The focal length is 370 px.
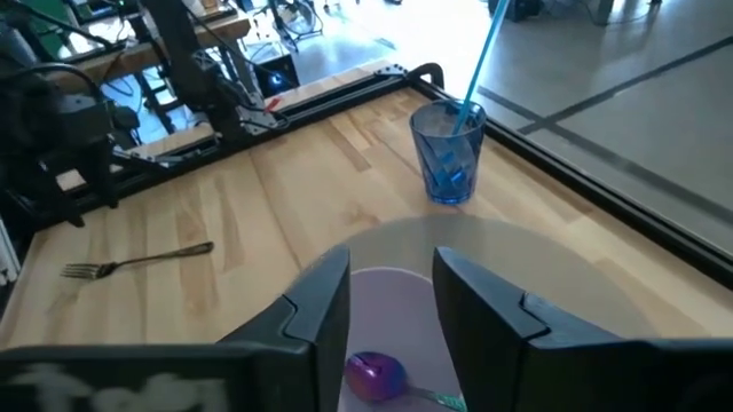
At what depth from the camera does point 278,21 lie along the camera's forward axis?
385.0cm

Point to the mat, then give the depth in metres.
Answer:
(538, 269), 0.396 metres

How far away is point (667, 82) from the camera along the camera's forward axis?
6.936 ft

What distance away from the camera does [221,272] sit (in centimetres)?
47.6

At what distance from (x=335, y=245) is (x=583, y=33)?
315.9cm

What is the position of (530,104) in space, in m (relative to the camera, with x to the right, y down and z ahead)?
(0.984, -0.587, 2.208)

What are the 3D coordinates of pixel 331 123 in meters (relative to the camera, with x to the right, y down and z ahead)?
(-0.064, -0.154, 0.717)

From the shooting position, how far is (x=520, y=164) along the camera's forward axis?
528mm

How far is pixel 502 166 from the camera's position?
0.531 m

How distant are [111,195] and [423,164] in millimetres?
378

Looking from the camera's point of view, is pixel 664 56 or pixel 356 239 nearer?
pixel 356 239

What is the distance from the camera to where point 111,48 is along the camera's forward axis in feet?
4.747

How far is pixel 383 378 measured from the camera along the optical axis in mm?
305

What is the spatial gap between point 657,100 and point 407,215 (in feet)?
7.342

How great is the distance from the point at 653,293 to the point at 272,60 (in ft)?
7.066

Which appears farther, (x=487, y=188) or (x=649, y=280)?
(x=487, y=188)

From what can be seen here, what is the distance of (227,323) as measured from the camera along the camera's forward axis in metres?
0.417

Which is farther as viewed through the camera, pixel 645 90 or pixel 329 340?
pixel 645 90

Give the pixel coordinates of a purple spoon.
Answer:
(372, 372)
